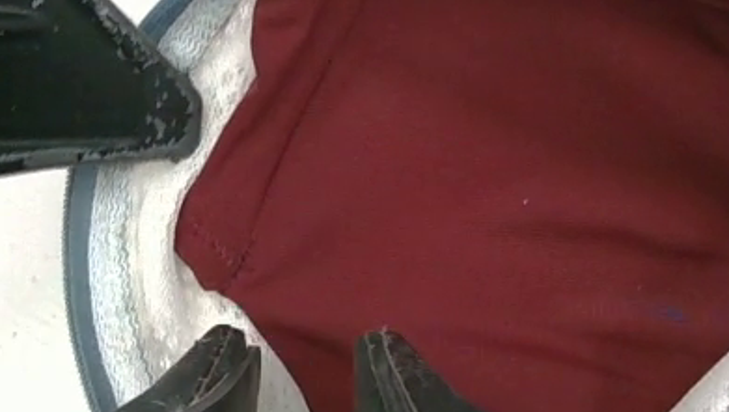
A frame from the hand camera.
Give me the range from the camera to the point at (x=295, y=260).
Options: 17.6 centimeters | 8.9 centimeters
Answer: 17.6 centimeters
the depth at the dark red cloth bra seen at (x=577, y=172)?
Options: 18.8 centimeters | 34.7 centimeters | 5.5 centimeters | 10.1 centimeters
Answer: 18.8 centimeters
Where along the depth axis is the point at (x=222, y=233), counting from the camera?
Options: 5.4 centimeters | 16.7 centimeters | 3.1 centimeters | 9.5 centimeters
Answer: 16.7 centimeters
